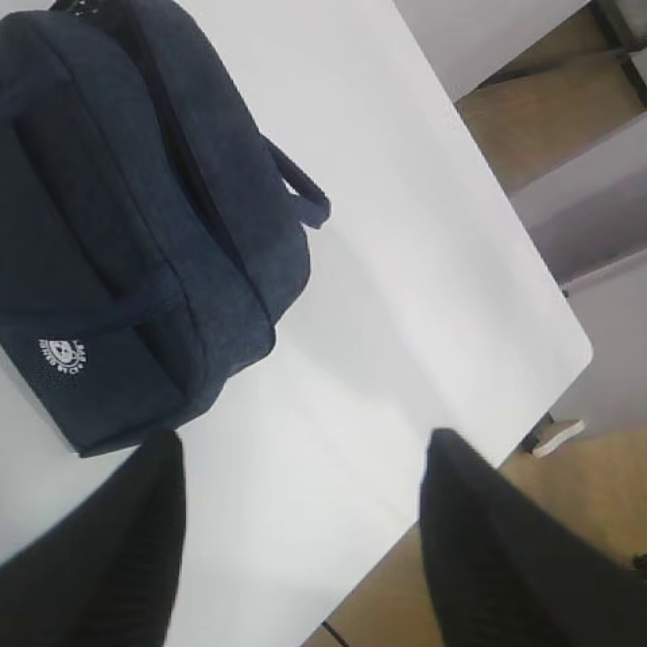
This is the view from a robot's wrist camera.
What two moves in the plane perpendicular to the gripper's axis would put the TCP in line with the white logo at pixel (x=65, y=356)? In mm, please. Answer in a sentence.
In the gripper frame, pointing the fingers straight at the white logo at pixel (x=65, y=356) calls for a shift of 129 millimeters to the left and 88 millimeters down.
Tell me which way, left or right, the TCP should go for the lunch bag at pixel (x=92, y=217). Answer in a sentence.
Measured against the claw, the lunch bag at pixel (x=92, y=217) lies left.
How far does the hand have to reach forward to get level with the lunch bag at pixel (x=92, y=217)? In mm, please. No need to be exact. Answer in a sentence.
The forward distance from the fingertips along the tool axis to the lunch bag at pixel (x=92, y=217) is 212 millimeters.
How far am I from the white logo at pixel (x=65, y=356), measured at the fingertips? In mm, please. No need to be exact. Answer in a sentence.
The Euclidean distance from the gripper fingertips to the white logo at pixel (x=65, y=356) is 279 millimeters.
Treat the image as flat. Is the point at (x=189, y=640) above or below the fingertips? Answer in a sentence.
The point at (x=189, y=640) appears below the fingertips in the image.
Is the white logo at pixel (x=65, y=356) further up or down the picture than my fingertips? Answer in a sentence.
In the picture, the white logo at pixel (x=65, y=356) appears further up.
